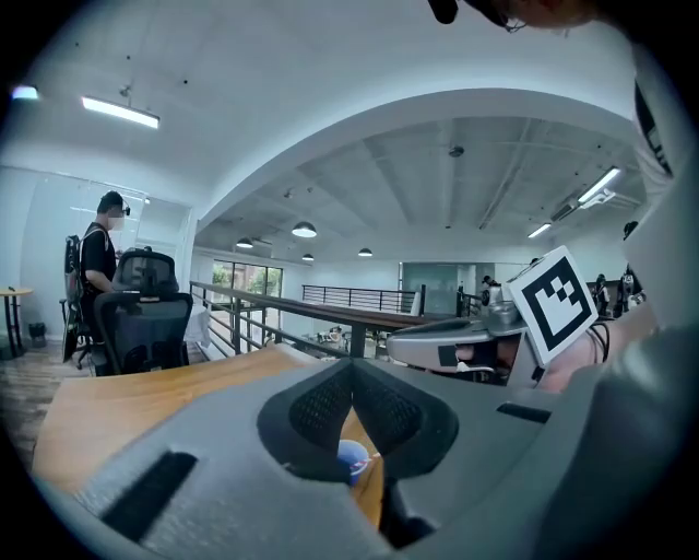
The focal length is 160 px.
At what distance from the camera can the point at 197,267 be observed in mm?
4018

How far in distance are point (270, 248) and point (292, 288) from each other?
2146mm

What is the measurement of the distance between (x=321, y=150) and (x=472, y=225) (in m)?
6.142

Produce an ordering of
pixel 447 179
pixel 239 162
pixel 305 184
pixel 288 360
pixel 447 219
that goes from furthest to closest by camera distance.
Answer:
pixel 447 219, pixel 305 184, pixel 447 179, pixel 239 162, pixel 288 360

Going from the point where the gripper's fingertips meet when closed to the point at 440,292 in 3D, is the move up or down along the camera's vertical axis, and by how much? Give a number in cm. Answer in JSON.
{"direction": "down", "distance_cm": 45.3}

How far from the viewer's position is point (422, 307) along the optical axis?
18.843 ft

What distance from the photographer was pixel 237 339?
53.65 inches

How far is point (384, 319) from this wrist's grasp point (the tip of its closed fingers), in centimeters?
61.1

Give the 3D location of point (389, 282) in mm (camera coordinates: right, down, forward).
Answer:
(1548, 123, 6378)

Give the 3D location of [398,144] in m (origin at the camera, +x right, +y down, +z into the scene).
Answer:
(0.842, -2.364, 2.360)

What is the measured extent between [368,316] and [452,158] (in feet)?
11.433

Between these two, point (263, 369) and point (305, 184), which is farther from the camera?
point (305, 184)

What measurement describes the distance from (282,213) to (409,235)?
457.9cm

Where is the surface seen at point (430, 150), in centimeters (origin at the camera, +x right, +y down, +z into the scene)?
(145.1, -232.4, 234.1)

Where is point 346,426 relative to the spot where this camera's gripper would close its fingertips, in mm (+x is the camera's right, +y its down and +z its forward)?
(-16, 316, 226)

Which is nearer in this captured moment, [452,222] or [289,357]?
[289,357]

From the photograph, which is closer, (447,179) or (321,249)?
(447,179)

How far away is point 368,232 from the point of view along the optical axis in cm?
655.4

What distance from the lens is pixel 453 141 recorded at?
2005mm

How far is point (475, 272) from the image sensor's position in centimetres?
538.7

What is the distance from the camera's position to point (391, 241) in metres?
6.226

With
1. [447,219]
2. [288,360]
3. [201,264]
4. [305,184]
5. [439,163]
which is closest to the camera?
[288,360]

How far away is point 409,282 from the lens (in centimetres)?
637.6

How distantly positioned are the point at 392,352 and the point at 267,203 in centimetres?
522.6

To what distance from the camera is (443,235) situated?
214.99 inches

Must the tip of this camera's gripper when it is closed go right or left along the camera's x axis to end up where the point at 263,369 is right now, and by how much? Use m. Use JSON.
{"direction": "left", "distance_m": 0.357}

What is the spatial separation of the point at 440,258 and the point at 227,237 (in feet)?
24.373
